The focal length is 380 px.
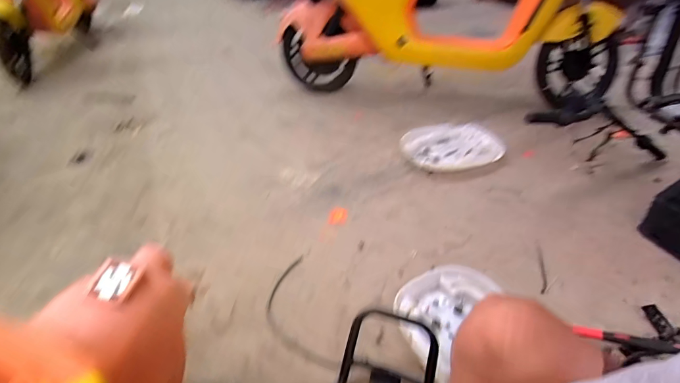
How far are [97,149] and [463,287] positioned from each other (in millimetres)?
1416

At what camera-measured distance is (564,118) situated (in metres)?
1.179

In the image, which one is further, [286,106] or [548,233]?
[286,106]

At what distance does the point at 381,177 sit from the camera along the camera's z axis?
48.42 inches

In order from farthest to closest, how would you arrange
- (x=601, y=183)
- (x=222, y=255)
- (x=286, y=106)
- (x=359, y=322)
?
(x=286, y=106), (x=601, y=183), (x=222, y=255), (x=359, y=322)

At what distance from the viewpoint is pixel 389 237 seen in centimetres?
106.0

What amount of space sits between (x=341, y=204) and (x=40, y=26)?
207.9 centimetres

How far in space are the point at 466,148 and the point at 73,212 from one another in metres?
1.356

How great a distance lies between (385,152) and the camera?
146.1 cm

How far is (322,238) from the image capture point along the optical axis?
3.452 ft

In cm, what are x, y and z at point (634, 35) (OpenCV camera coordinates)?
(125.4, -66.4, 159.5)

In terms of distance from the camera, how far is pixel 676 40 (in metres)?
1.058

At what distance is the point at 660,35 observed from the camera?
3.359ft

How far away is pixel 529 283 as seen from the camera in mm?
927

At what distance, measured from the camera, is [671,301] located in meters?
0.869

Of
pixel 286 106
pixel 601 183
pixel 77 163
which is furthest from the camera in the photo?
pixel 286 106

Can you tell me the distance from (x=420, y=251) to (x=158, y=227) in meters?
0.745

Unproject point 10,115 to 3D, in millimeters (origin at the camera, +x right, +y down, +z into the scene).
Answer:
(-1392, -321, 1587)

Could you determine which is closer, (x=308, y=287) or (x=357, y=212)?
(x=308, y=287)

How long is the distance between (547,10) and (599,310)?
1.201 m

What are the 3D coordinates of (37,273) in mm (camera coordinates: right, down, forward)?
(-782, 211, 969)

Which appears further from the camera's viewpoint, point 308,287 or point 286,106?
point 286,106

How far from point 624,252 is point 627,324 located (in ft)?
0.824
